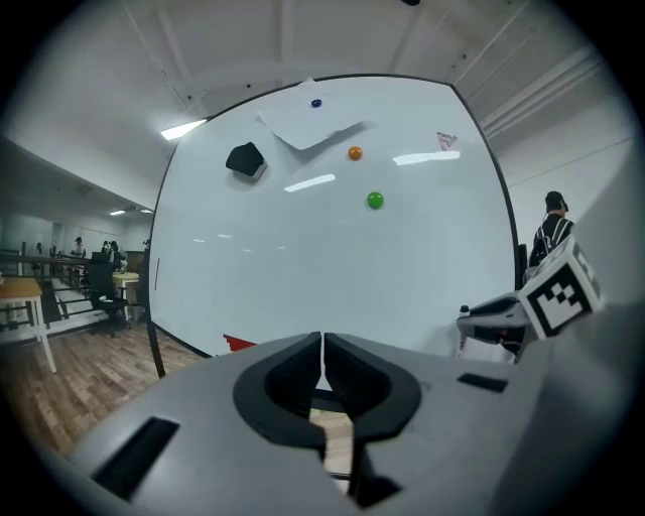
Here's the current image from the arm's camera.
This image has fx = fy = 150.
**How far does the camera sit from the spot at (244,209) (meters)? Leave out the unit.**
0.338

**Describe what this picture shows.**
A wide-angle view past a gripper's dark jaws shows a whiteboard with a sheet of paper and small colored round objects on it, in a room with desks on the left and a person on the right.

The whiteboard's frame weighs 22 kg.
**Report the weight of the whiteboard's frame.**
22 kg

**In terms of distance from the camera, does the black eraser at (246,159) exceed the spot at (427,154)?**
yes

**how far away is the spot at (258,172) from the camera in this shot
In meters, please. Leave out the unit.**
0.323

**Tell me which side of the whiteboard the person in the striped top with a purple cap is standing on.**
The person is to the right of the whiteboard, but the cap is black, not purple.

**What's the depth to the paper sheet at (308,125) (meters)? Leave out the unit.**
0.316

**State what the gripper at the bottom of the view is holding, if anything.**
Nothing

